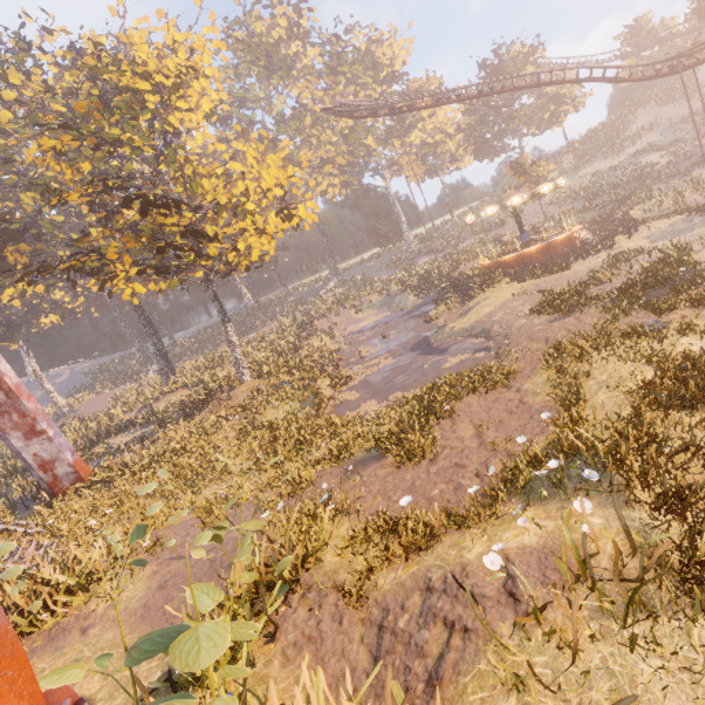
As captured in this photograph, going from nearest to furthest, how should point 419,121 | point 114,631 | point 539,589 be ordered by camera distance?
1. point 539,589
2. point 114,631
3. point 419,121

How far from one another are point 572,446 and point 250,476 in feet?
34.7

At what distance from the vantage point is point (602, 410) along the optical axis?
26.5ft

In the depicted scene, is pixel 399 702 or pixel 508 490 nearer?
pixel 399 702

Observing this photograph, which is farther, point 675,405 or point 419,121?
point 419,121

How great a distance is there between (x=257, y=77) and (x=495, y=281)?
170 ft

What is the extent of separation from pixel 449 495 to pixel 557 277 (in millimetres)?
18836

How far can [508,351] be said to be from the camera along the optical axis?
15753 mm

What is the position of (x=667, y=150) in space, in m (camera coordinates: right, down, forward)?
(36.08, -23.17, 45.97)

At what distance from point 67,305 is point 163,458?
141ft

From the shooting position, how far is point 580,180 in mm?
54736

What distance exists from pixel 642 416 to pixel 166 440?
20165 mm

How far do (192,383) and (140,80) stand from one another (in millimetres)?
21397

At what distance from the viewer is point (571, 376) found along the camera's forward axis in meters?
9.71

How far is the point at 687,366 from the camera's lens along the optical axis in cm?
870

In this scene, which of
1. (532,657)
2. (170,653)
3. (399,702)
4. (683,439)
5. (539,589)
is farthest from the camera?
(683,439)

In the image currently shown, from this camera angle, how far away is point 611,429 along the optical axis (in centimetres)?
717

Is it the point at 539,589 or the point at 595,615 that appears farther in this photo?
the point at 539,589

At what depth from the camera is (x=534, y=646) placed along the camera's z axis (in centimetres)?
491

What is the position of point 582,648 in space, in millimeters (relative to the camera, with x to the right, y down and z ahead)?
(2420, 3069, 4682)

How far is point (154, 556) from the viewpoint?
11.3 m

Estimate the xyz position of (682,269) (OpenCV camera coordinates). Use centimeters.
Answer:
(1193, -301, 1480)

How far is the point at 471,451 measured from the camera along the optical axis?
9731 mm
